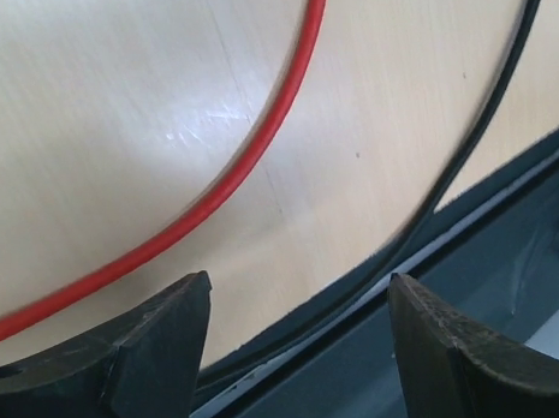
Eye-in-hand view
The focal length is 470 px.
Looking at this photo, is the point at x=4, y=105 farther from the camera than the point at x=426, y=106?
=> Nope
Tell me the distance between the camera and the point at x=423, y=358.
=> 10.3 centimetres
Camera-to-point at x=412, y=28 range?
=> 20.4 centimetres
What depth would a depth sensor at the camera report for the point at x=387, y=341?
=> 24.9 centimetres
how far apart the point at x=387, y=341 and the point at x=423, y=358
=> 15.3 centimetres
